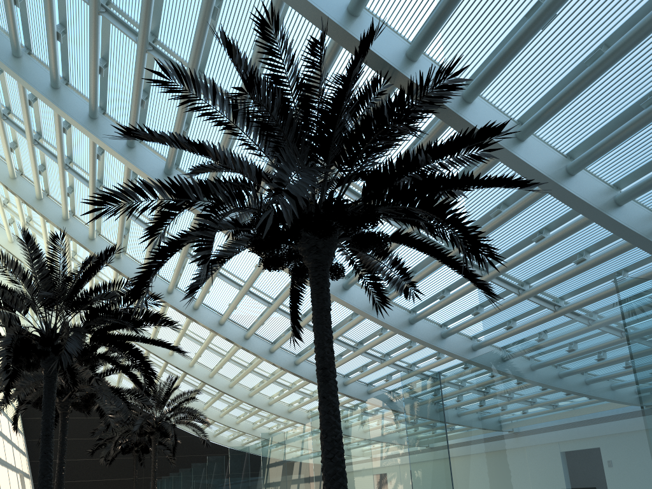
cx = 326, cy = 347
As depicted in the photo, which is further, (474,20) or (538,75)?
(474,20)

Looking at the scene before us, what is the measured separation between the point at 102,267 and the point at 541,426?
9.86 metres

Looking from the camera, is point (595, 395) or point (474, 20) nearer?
point (595, 395)

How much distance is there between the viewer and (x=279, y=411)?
24739mm

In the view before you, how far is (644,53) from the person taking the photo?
22.0 ft

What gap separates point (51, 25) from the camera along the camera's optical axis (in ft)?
33.9

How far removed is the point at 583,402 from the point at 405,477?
9.70 feet

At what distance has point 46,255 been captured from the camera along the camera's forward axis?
20.9m

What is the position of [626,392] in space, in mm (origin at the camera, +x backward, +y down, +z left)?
(-4133, 333, -2235)

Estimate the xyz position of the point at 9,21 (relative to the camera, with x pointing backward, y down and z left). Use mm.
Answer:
(-10871, -6394, 6203)

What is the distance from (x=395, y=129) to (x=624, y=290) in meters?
2.76

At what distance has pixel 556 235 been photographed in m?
9.48

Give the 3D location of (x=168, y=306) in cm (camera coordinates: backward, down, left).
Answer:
(-1943, -144, 552)

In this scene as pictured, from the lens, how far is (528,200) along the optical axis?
8.92 m

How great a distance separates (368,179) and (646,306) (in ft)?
13.5

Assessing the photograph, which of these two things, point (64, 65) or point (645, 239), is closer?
point (645, 239)

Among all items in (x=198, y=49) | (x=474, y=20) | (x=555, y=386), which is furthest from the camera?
(x=474, y=20)

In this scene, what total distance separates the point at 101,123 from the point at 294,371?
9.65 m

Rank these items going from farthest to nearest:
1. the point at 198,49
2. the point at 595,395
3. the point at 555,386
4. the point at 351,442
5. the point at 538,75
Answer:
the point at 538,75 → the point at 198,49 → the point at 351,442 → the point at 555,386 → the point at 595,395

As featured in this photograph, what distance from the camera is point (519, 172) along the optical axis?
318 inches

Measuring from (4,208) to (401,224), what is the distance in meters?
15.9

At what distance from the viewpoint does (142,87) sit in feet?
34.5

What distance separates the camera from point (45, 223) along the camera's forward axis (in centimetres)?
1858
